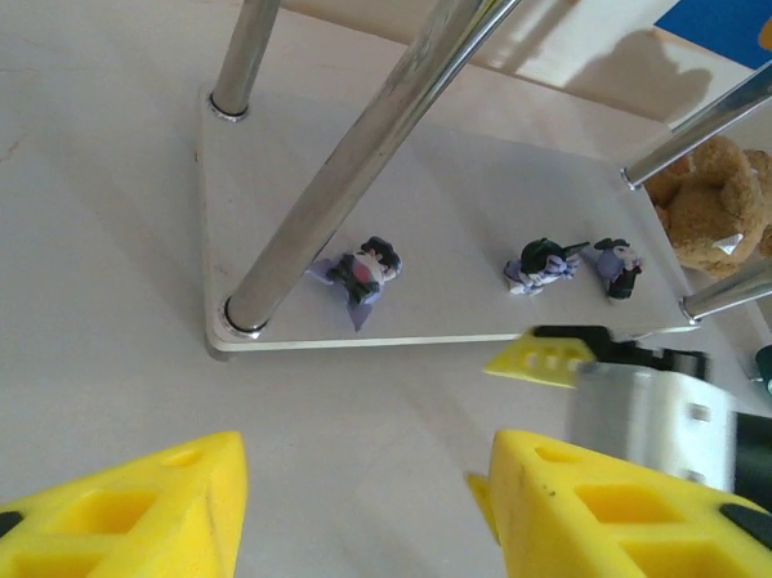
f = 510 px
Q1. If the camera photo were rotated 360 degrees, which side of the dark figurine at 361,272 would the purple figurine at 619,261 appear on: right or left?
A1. right

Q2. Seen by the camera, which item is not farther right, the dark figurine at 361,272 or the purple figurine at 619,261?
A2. the dark figurine

